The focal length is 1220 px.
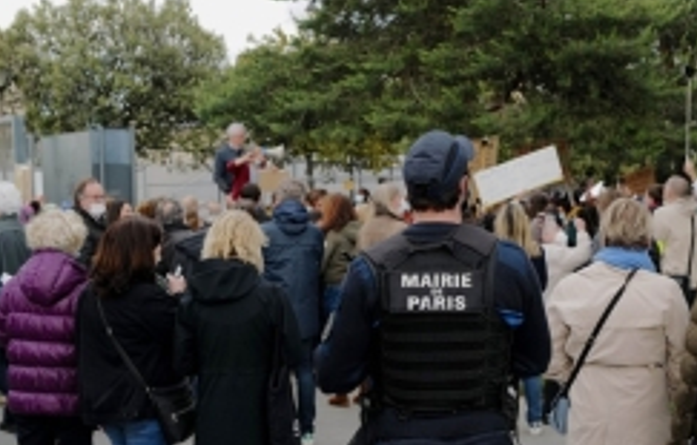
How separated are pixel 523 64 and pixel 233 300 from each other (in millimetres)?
21601

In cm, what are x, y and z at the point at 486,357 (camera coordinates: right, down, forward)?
(43, 42, 379)

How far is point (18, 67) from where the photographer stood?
39886 mm

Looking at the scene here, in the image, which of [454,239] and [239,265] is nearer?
[454,239]

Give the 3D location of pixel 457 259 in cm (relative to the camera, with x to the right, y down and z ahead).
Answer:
(34, 12, 381)

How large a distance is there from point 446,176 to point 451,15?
23.8 m

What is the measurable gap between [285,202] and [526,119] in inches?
679

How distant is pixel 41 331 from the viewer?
5.93m

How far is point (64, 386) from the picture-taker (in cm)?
582

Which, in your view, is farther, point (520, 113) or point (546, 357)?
point (520, 113)

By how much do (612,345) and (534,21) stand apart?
2129cm

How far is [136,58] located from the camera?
1554 inches

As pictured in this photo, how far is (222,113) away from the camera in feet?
101

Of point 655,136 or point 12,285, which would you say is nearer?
point 12,285

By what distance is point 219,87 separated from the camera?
3138 cm

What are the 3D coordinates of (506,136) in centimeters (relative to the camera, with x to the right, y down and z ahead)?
(343, -186, 2634)

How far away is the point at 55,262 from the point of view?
6.01m

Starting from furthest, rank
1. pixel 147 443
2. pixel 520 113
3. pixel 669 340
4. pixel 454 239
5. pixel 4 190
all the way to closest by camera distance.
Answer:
pixel 520 113, pixel 4 190, pixel 147 443, pixel 669 340, pixel 454 239

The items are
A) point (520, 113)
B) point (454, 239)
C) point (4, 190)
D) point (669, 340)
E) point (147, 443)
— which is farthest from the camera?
point (520, 113)

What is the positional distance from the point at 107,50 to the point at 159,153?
3611 millimetres

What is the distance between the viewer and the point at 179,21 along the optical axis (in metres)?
39.9

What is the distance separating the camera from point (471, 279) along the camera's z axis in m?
3.79

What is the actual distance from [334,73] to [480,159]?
3.94 meters
